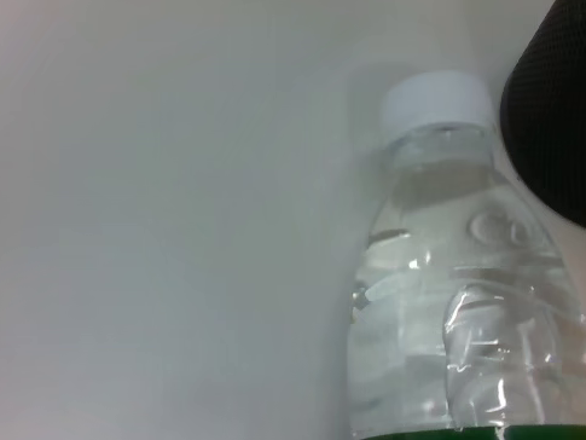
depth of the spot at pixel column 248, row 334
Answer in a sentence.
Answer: The spot at pixel column 248, row 334 appears at a camera distance of 22 centimetres.
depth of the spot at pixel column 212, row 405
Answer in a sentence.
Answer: The spot at pixel column 212, row 405 appears at a camera distance of 21 centimetres.
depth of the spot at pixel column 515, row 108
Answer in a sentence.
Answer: The spot at pixel column 515, row 108 appears at a camera distance of 23 centimetres.
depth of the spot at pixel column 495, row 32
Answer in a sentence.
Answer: The spot at pixel column 495, row 32 appears at a camera distance of 26 centimetres.
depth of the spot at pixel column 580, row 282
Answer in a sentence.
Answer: The spot at pixel column 580, row 282 appears at a camera distance of 23 centimetres.
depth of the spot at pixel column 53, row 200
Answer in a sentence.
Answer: The spot at pixel column 53, row 200 appears at a camera distance of 23 centimetres.
